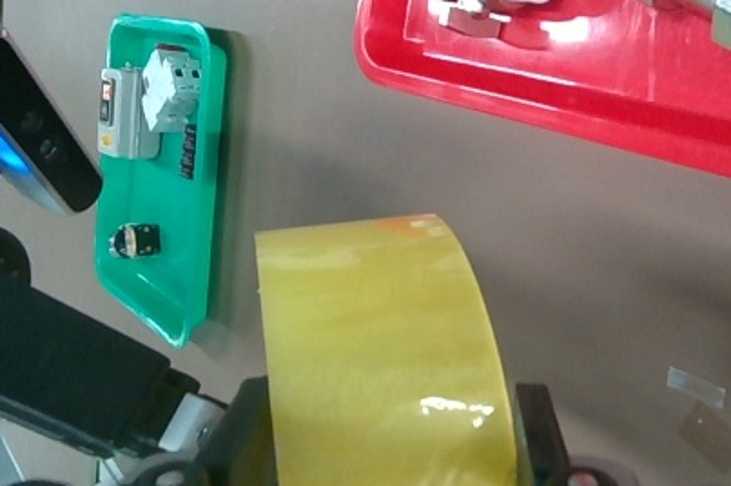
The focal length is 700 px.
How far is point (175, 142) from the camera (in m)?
0.760
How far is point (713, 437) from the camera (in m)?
0.351
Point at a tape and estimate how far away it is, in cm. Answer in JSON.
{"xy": [389, 392], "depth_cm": 14.3}
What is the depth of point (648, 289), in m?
0.376
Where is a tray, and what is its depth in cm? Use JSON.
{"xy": [594, 66], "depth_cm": 39.4}
